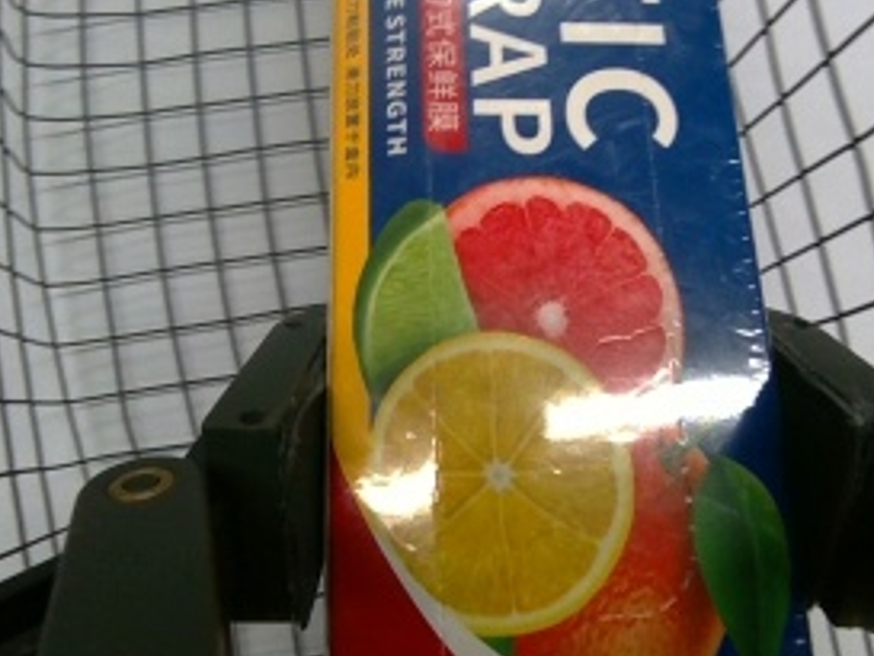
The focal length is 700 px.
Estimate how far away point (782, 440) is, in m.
0.082
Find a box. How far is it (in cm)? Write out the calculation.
Location: (558, 577)
Endpoints: (331, 344), (766, 344)
Span in pixels = 766 - 331 = 435 px
Real span ≈ 5.2 cm
Depth = focal length · real span / span in pixels = 700 · 5.2 / 435 = 8.4 cm
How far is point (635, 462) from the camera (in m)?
0.080
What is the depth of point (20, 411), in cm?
15.8
